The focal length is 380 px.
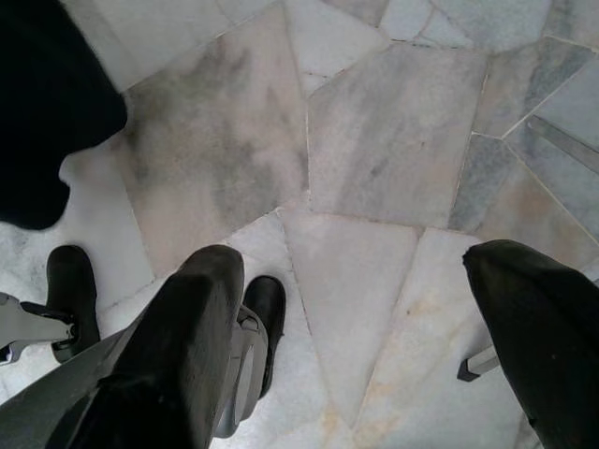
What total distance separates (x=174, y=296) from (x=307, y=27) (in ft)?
2.053

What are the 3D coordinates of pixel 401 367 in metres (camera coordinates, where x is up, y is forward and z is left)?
(-0.242, 0.615, -0.169)

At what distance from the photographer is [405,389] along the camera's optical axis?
2.020 ft

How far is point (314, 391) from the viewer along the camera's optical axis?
0.616 metres

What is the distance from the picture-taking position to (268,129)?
60.7cm

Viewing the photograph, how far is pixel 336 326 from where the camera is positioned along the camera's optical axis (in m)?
0.613

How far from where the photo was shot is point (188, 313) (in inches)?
2.54

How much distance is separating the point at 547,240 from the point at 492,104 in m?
0.242

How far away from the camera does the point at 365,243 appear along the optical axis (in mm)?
613

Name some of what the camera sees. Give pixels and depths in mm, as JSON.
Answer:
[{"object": "marble floor", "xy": [373, 140], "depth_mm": 610}]

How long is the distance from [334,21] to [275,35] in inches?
3.84

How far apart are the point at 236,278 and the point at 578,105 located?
2.413ft

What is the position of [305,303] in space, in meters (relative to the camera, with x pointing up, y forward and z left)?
(-0.137, 0.613, -0.011)

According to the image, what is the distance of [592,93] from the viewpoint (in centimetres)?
61.7

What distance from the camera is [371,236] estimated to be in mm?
613
